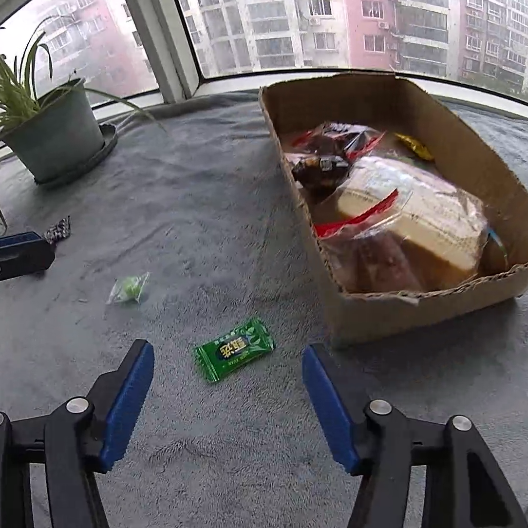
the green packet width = 0.02 metres
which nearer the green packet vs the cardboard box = the green packet
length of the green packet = 0.05 metres
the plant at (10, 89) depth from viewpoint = 0.26 metres
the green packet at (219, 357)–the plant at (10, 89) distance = 0.41 metres
